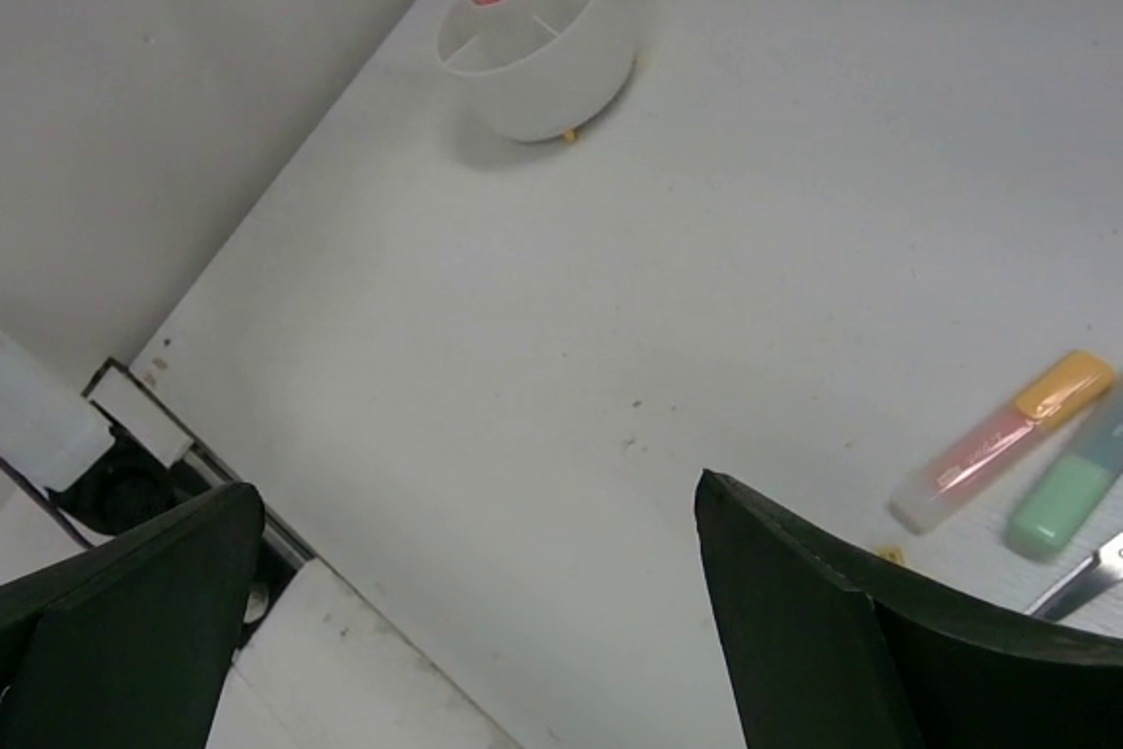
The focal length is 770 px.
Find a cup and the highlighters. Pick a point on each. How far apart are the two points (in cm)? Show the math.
Cup: pixel (540, 39), depth ≈ 57.4 cm
Highlighters: pixel (1007, 438), depth ≈ 37.4 cm
Difference across the image ≈ 36.2 cm
Depth difference = 57.4 - 37.4 = 20.0 cm
Distance = sqrt(difference across the image^2 + depth difference^2) = sqrt(36.2^2 + 20.0^2) = 41.4 cm
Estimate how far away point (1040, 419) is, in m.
0.368
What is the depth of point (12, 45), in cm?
64.6
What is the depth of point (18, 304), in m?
0.724
